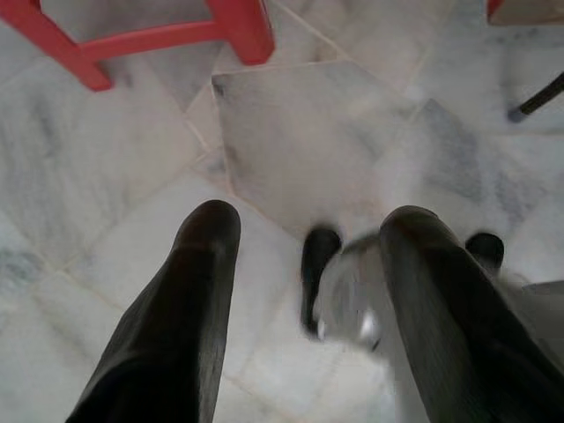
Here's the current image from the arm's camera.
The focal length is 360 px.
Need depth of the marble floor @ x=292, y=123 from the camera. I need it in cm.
64cm
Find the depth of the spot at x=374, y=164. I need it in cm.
64cm
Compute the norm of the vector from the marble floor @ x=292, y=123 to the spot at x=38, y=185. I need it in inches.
19in
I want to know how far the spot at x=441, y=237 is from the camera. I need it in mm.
83mm
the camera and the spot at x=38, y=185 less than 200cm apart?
yes
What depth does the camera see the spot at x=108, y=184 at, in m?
0.65m
